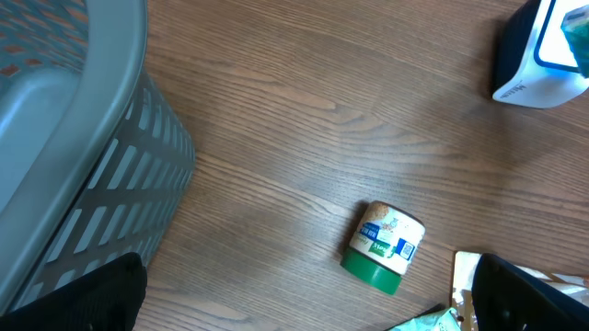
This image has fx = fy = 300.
Operator: The jar less wide than 4.7 centimetres?
Robot: nope
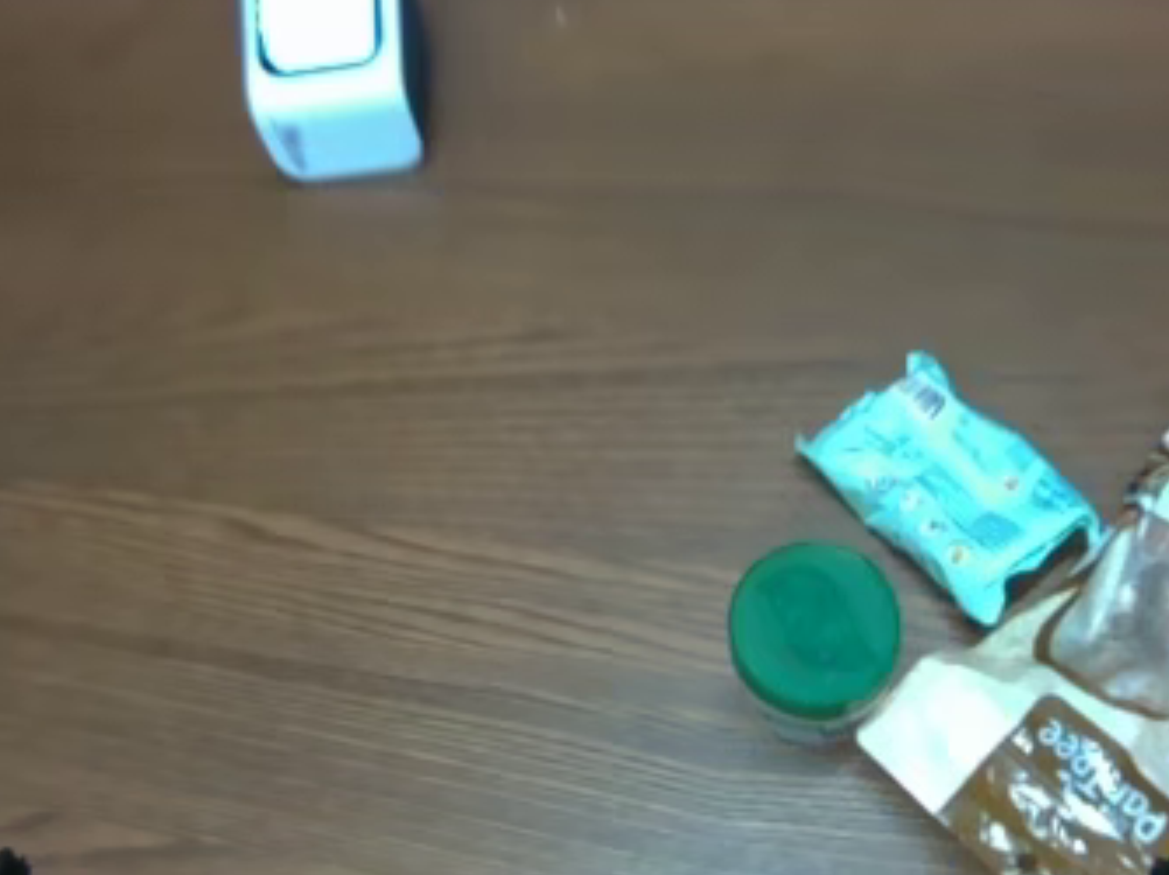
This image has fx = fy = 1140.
Operator: The teal packet less wide than 3.2 centimetres?
Robot: nope
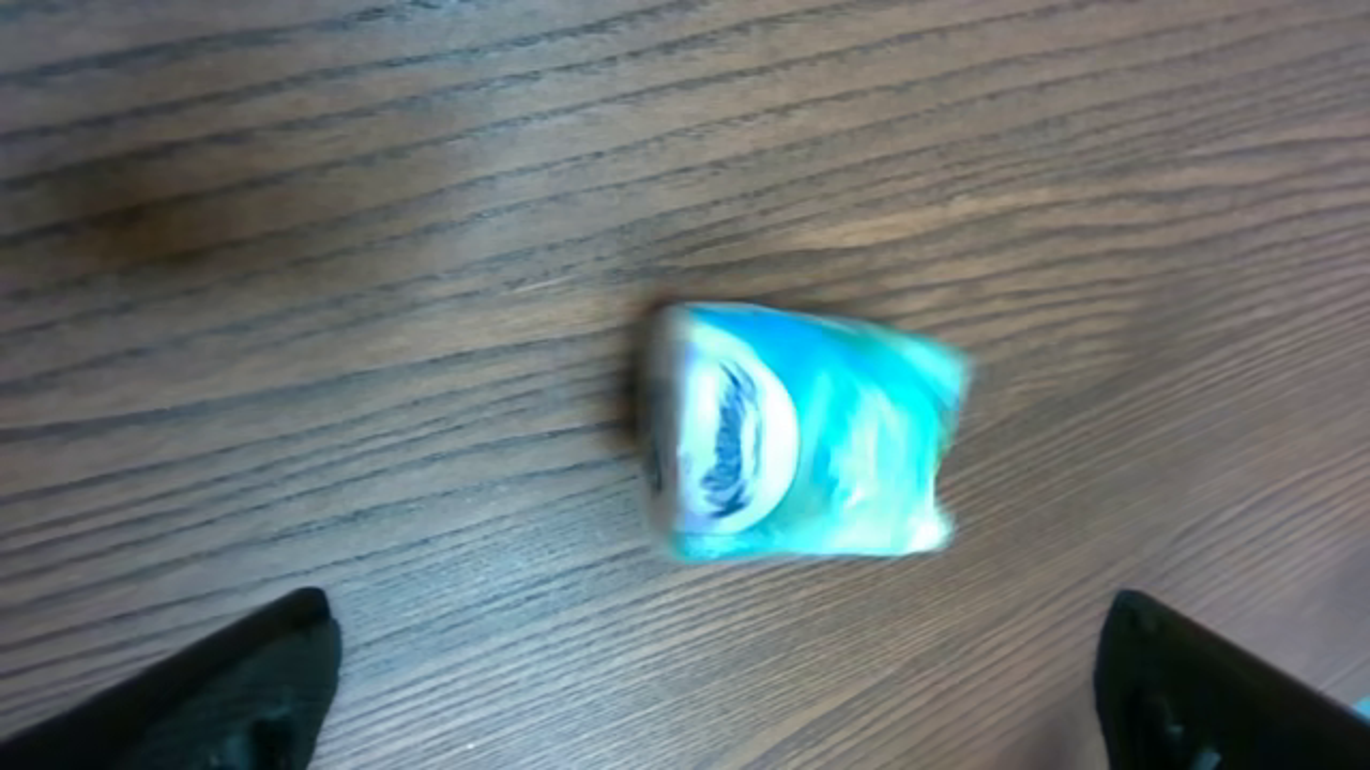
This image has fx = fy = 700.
Operator: The pale green packet less wide than 10 centimetres?
Robot: yep
